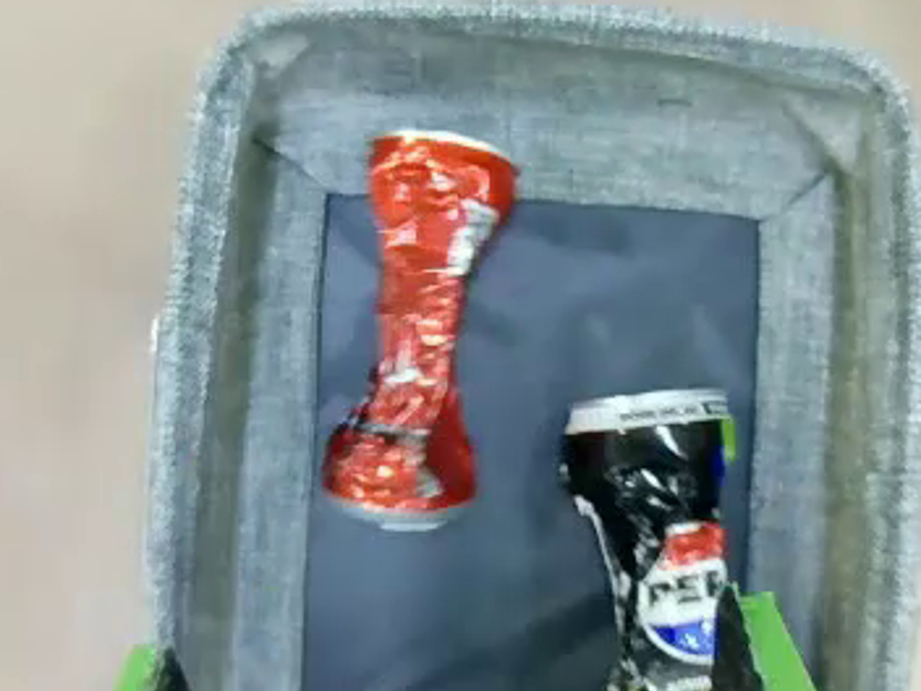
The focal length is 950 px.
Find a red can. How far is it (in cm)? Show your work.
Location: (419, 333)
Opposite edges: (392, 526), (445, 135)
Size in the image = sqrt((445 - 392)^2 + (526 - 135)^2) = 395 px
Real size: about 12.3 cm
Depth = focal length * real size / size in the image = 950 * 12.3 / 395 = 29.6 cm
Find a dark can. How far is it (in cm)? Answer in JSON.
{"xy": [655, 590], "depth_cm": 28.6}
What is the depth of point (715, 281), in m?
0.331
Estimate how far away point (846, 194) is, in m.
0.303
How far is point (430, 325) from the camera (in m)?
0.291
